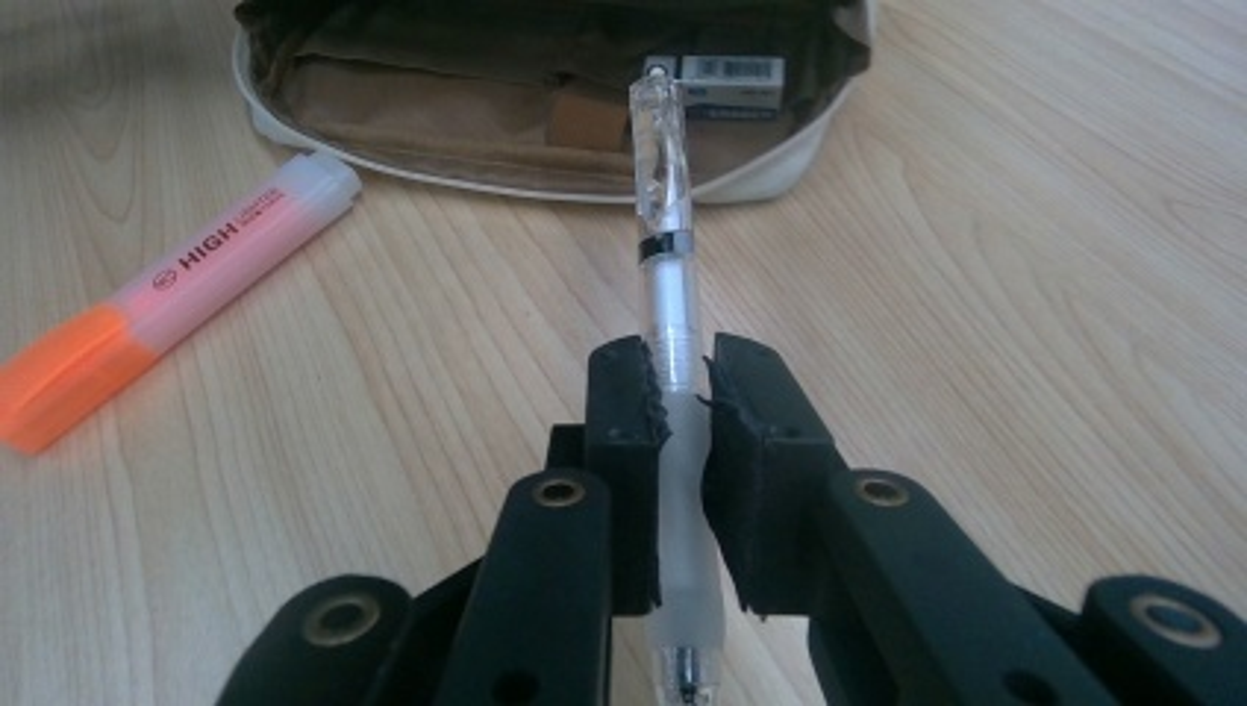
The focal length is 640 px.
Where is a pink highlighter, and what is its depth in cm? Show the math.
Position in the image: (101, 348)
Edge pixels: (148, 268), (195, 329)
Apparent span = √((195 − 148)² + (329 − 268)²) = 77 px
True span ≈ 2.2 cm
Depth = focal length × true span / apparent span = 640 × 2.2 / 77 = 18.3 cm
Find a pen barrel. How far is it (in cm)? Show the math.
Position in the image: (213, 266)
Edge pixels: (131, 329), (342, 165)
Apparent span = √((342 − 131)² + (329 − 165)²) = 267 px
True span ≈ 7.8 cm
Depth = focal length × true span / apparent span = 640 × 7.8 / 267 = 18.7 cm
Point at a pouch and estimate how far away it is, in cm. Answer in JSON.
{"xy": [460, 95], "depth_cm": 22.9}
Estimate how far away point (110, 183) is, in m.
0.233
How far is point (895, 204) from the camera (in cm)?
19.6
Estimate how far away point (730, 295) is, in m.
0.183
